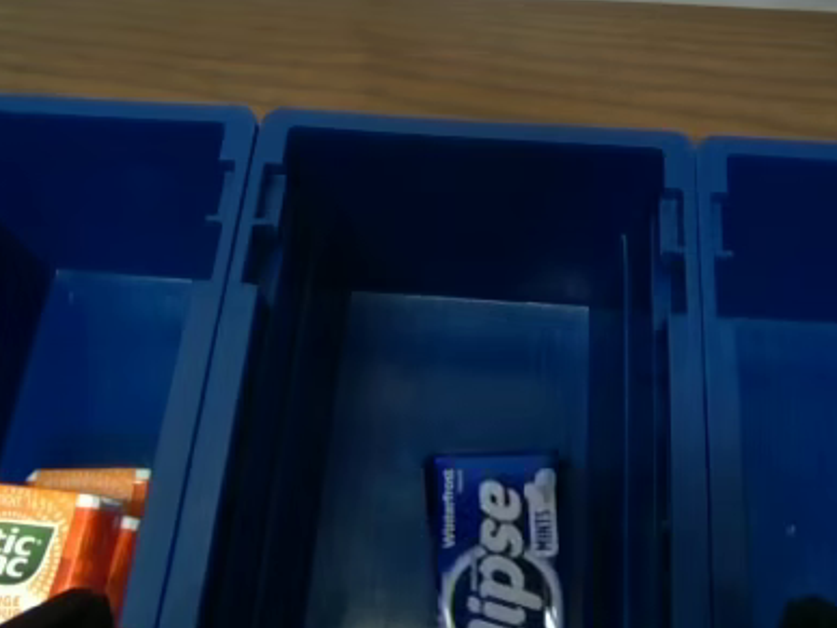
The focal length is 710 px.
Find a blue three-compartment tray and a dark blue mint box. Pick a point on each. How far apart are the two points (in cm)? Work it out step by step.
Blue three-compartment tray: at (807, 333), depth ≈ 22.4 cm
Dark blue mint box: at (495, 527), depth ≈ 18.6 cm
Offset across the image ≈ 11.5 cm
Depth offset = 22.4 − 18.6 = 3.8 cm
Total distance = √(offset across the image² + depth offset²) = √(11.5² + 3.8²) = 12.1 cm
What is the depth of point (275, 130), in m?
0.16
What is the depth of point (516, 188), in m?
0.17
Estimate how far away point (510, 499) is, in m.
0.19
